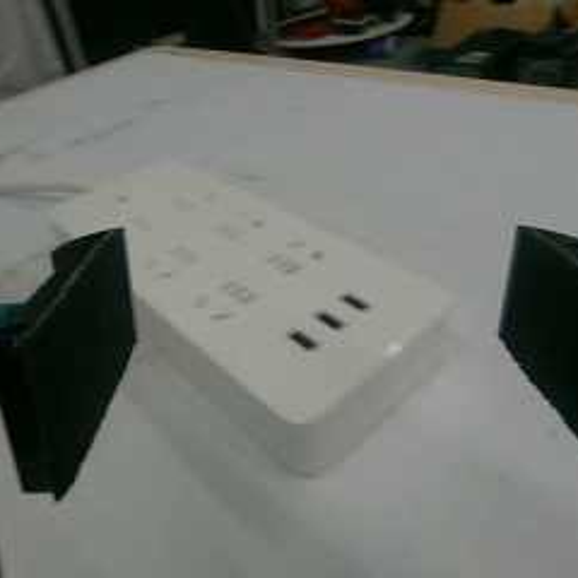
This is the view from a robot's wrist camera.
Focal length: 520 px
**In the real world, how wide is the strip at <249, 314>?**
0.091 metres

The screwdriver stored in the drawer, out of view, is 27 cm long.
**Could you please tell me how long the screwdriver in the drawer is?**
The screwdriver in the drawer is 27 cm long.

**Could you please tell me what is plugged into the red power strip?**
The power strip is white, with nothing plugged in.

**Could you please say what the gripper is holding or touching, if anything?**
The gripper isn't holding anything; its jaws are open.

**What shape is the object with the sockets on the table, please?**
It is a long rectangular block with rounded corners.

